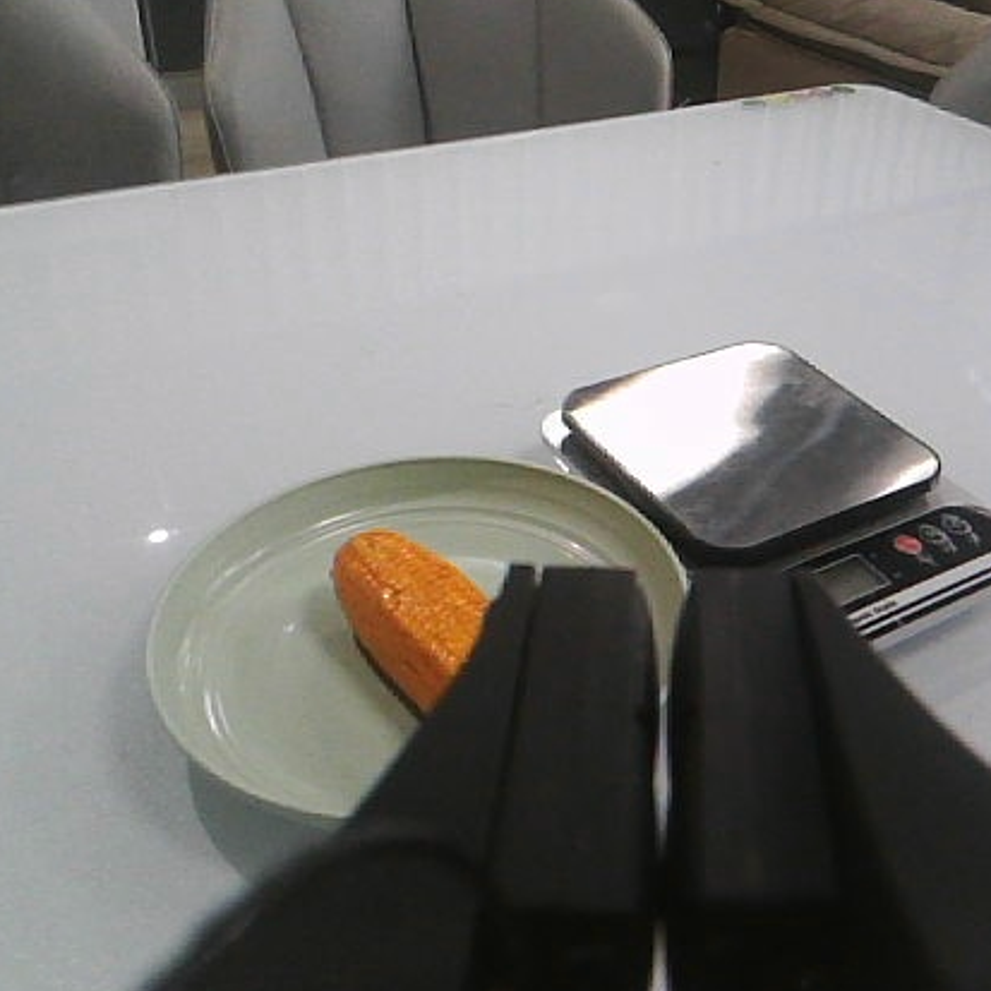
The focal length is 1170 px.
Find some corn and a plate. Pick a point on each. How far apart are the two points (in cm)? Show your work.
Corn: at (413, 608), depth ≈ 41.9 cm
Plate: at (265, 689), depth ≈ 42.8 cm
Offset across the image ≈ 6.4 cm
Depth offset = 42.8 - 41.9 = 0.9 cm
Total distance = sqrt(offset across the image^2 + depth offset^2) = sqrt(6.4^2 + 0.9^2) = 6.5 cm
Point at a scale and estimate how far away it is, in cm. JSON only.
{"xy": [759, 464], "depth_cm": 52.4}
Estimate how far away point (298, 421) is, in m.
0.603
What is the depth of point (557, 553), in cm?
50.4
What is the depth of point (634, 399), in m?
0.565
